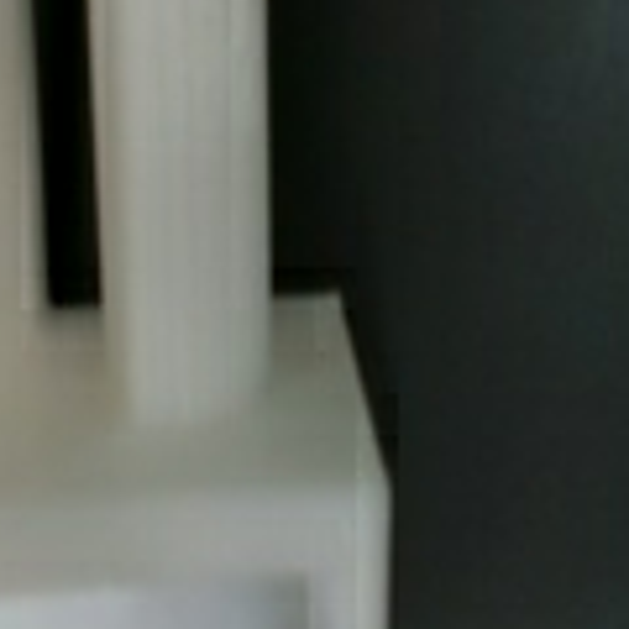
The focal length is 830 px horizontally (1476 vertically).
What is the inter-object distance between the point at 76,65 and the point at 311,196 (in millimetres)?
25

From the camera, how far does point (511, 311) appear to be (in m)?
0.093

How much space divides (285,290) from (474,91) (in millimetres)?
23

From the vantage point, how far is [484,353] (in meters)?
0.093

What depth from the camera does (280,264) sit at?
0.089 meters

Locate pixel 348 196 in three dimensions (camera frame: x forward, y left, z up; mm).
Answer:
(89, -4, 7)

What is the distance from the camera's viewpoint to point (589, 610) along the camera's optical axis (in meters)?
0.100

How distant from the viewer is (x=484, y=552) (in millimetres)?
97

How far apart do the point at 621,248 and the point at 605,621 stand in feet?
0.084

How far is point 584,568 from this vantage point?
99mm

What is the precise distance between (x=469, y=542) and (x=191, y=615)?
32mm

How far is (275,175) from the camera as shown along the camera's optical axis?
8.7 centimetres

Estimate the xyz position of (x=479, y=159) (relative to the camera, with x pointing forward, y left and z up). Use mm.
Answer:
(90, -18, 9)

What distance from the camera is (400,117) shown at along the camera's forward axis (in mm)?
88

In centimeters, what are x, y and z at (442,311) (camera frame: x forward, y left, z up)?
(9.2, -1.4, 0.0)

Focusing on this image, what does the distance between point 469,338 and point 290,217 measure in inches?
0.85

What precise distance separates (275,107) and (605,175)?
0.119 feet

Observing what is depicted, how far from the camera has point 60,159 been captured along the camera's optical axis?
81 mm
